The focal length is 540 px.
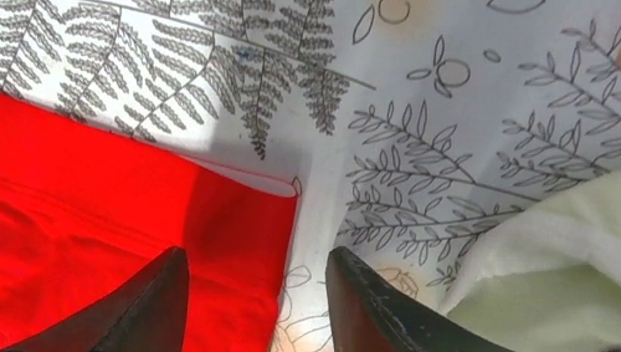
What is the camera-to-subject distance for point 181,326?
13.2cm

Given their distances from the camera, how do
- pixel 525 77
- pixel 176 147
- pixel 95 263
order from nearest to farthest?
1. pixel 525 77
2. pixel 176 147
3. pixel 95 263

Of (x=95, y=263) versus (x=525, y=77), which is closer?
(x=525, y=77)

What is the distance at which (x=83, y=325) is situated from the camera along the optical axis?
8.7 centimetres

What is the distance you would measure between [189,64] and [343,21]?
0.04 m

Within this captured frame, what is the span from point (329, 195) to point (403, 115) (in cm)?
2.9

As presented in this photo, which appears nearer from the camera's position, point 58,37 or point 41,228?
point 58,37

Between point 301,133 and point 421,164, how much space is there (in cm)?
3.1

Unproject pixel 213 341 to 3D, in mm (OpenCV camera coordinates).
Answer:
(-33, 55, 175)

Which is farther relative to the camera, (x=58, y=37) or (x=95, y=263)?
(x=95, y=263)

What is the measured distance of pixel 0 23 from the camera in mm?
140

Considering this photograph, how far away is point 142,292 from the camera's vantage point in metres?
0.10

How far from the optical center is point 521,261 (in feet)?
0.45

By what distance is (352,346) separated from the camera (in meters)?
0.11

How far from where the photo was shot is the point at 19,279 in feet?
0.57

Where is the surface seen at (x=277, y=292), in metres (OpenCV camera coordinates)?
(-0.010, 0.035, 0.160)

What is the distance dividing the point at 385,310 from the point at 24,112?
11.7 centimetres

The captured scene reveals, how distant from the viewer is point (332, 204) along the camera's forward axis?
5.72 inches

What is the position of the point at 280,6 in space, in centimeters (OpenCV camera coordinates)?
(-0.7, -3.9, 12.5)

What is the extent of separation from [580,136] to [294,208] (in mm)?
70

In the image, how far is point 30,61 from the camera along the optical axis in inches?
5.63

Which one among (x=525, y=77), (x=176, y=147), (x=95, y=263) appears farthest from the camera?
(x=95, y=263)

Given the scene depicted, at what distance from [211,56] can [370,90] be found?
0.131ft
